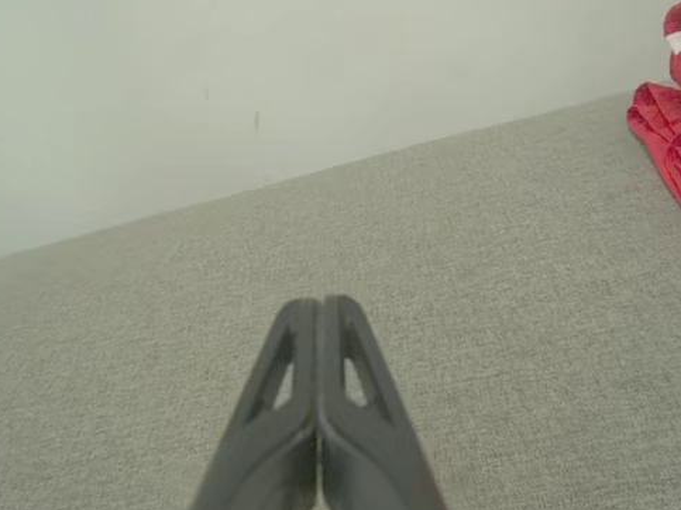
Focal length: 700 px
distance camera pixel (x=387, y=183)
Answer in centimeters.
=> 42.0 cm
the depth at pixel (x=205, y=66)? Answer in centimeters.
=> 61.6 cm
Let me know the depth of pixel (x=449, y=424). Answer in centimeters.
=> 23.5 cm
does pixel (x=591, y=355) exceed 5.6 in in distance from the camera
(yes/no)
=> yes
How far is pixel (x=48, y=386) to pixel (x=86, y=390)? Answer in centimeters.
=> 2.4 cm
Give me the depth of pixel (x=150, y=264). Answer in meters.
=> 0.409 m
